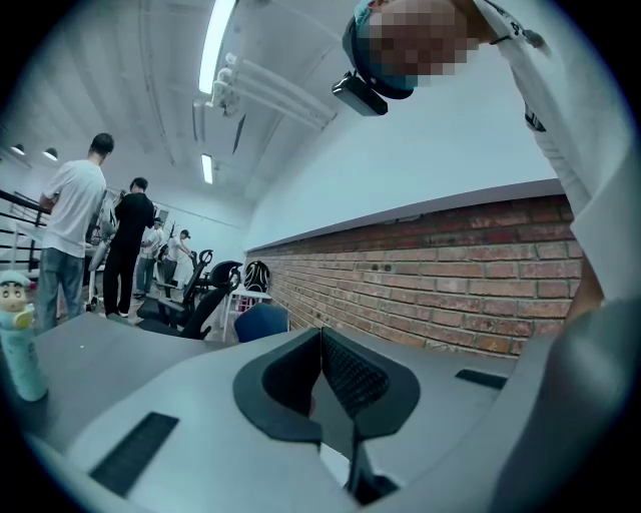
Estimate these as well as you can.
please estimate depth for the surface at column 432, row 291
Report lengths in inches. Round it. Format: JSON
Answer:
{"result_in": 20}
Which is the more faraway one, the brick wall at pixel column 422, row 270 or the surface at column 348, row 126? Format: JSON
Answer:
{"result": "surface at column 348, row 126"}
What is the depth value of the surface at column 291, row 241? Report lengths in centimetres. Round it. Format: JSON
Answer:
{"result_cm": 174}
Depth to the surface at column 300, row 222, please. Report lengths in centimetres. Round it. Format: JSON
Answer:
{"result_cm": 131}
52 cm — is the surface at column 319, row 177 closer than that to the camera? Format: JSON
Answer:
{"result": false}
